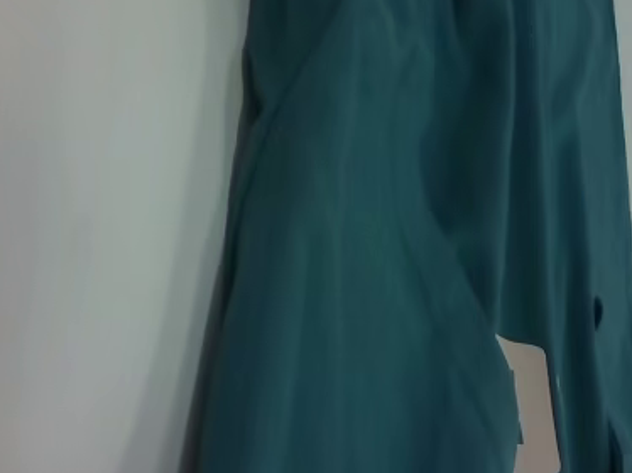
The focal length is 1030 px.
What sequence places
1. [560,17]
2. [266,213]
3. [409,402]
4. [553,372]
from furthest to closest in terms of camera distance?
[560,17] → [553,372] → [409,402] → [266,213]

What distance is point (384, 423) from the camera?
28.0 centimetres

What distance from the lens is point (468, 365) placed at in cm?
31.2

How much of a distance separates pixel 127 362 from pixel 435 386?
131 mm

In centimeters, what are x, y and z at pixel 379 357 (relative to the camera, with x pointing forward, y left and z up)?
(28.4, -1.8, -3.3)

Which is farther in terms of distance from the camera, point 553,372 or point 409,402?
point 553,372

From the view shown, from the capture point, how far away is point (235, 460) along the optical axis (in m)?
0.210

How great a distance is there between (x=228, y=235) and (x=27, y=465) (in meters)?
0.082

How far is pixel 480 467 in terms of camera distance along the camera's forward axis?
0.297 meters

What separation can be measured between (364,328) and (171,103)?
0.087 meters

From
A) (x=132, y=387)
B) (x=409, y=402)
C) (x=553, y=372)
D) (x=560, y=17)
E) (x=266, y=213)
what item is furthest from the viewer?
(x=560, y=17)

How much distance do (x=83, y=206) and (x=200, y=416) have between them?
5.2 centimetres

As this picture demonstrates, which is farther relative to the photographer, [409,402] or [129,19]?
[409,402]

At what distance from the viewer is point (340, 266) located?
0.250 meters

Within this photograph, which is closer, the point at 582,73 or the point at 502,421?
the point at 502,421

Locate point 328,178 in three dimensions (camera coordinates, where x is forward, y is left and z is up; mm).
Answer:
(241, -3, 14)

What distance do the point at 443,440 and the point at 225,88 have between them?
0.121 meters

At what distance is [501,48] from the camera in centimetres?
40.9

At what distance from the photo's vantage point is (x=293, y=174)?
23.7 centimetres

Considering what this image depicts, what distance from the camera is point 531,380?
0.391 metres

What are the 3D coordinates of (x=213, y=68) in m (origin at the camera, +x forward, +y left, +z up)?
(0.245, 0.024, 0.040)

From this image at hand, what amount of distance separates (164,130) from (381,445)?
0.355ft

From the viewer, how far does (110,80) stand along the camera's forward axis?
0.207 metres
